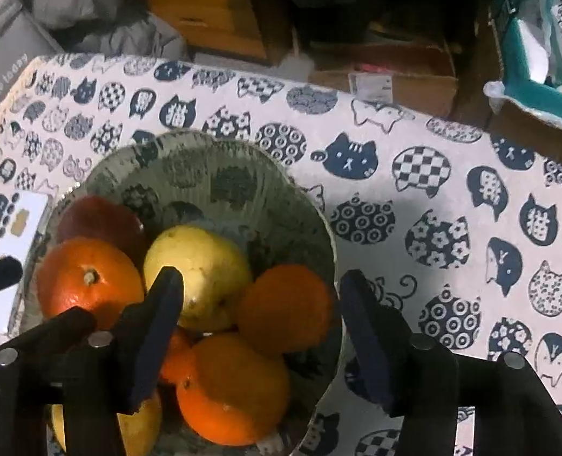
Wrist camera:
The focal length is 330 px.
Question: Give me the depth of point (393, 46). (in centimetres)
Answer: 53.4 cm

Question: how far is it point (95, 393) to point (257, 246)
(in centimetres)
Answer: 17.5 cm

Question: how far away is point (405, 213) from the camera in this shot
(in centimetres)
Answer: 19.9 cm

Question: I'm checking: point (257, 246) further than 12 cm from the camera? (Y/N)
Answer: Y

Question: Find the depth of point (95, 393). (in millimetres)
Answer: 58 mm

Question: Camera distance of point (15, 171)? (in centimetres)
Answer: 30.8 cm

